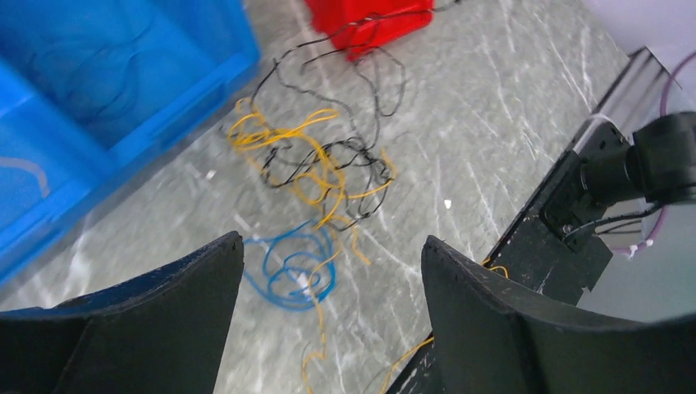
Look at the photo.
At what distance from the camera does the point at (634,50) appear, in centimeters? around 57.4 cm
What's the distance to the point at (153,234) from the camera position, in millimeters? around 292 mm
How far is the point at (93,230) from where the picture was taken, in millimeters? around 279 mm
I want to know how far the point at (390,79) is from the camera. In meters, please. around 0.398 m
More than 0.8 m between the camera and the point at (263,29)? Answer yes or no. no
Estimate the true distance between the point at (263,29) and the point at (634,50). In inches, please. around 23.6 in
